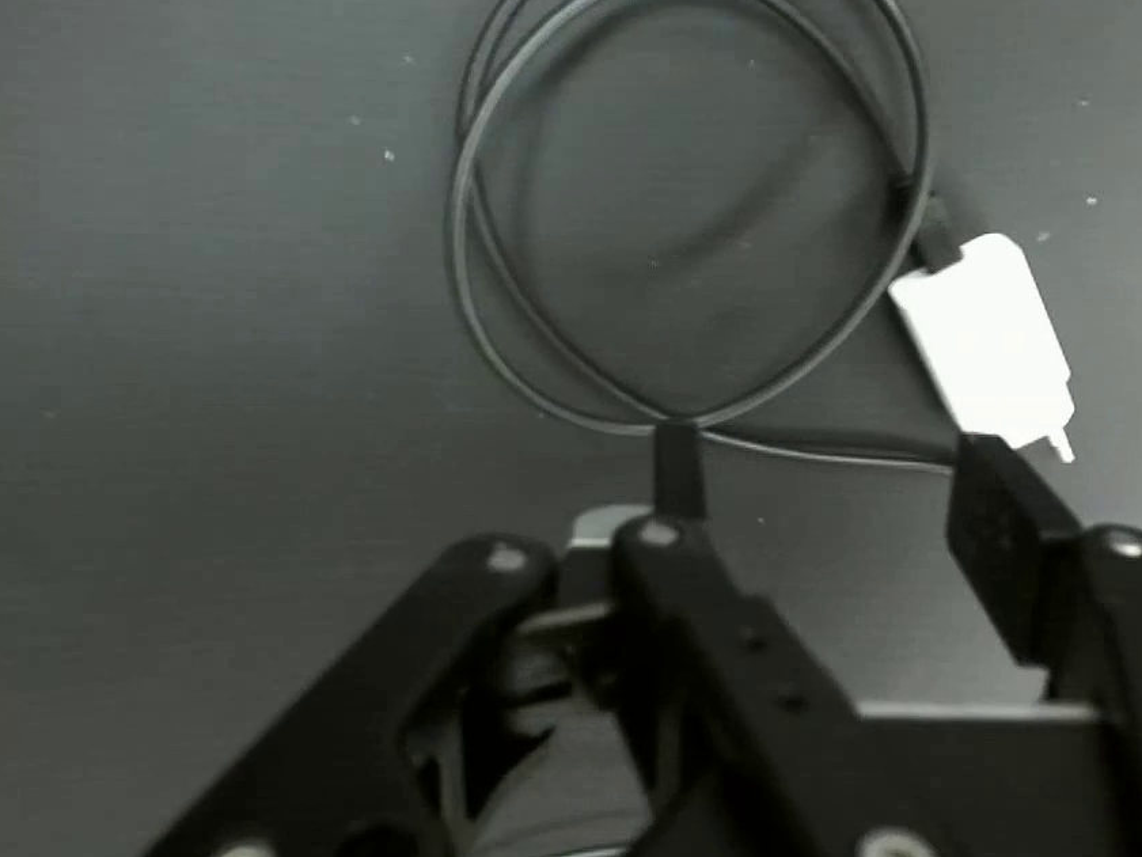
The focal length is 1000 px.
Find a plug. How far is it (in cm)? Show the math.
Position in the image: (987, 341)
Endpoints: (938, 392), (1055, 334)
Size in pixels = sqrt((1055 - 938)^2 + (392 - 334)^2) = 131 px
Physical size: about 4.1 cm
Depth = focal length * physical size / size in pixels = 1000 * 4.1 / 131 = 31.3 cm
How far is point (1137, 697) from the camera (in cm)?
9.0
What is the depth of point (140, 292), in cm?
30.8
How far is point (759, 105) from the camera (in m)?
0.294
